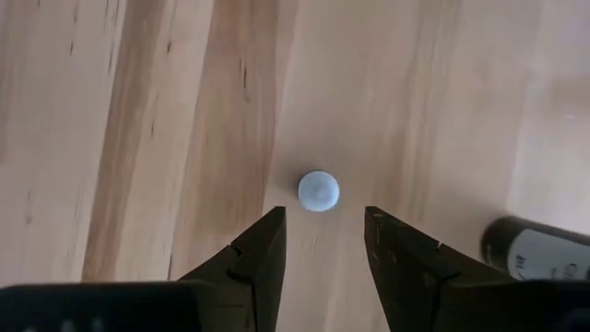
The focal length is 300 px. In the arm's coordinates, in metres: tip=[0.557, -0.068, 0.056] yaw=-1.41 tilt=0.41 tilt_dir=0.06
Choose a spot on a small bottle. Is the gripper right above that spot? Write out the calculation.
Small bottle: at (531, 249)
Going straight down, the gripper lands at: (323, 213)
Offset right in the image ≈ 0.097 m
Offset up in the image ≈ -0.019 m
Image right, in the arm's axes = (cos(yaw), sin(yaw)) = (cos(-1.41), sin(-1.41)) = (0.160, -0.987)
Image up, in the arm's axes = (-sin(yaw), cos(yaw)) = (0.987, 0.160)
Move = offset right * image right + offset up * image up = 0.097 * (0.160, -0.987) + (-0.019) * (0.987, 0.160) = (-0.003, -0.099) m
Goal = tip + move = (0.557, -0.068) + (-0.003, -0.099) = (0.554, -0.167) m
Length of the move = sqrt((-0.003)^2 + (-0.099)^2) = 0.099 m
Lined up (within 0.02 m)? 0.099 >= 0.02, so no
